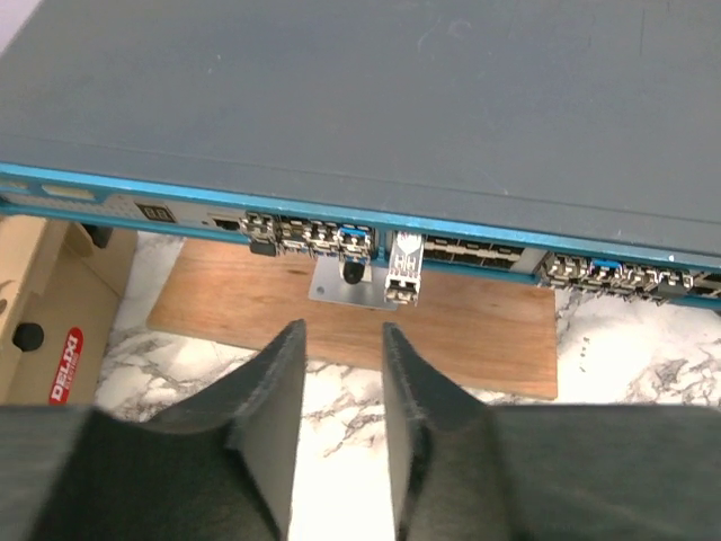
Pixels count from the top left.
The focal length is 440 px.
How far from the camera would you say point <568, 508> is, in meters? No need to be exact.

0.03 meters

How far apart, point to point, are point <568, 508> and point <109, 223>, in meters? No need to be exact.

0.25 meters

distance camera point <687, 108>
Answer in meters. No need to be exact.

0.21 meters

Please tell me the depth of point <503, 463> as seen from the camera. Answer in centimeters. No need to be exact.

3 centimeters

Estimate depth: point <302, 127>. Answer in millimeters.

203 millimeters

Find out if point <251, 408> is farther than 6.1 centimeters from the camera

Yes

